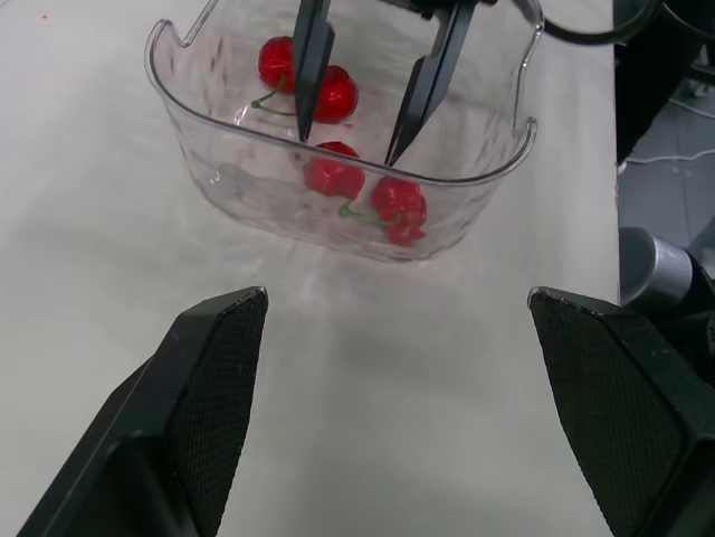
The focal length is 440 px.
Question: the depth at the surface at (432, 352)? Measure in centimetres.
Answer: 19.6 centimetres.

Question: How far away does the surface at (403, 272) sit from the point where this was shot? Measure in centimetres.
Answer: 21.4 centimetres.

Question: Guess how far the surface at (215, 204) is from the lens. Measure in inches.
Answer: 8.4 inches.

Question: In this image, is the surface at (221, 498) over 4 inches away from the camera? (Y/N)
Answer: N.

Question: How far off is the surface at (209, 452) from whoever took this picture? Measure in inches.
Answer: 2.6 inches.

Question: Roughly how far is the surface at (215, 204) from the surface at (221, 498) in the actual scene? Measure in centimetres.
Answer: 16.5 centimetres.

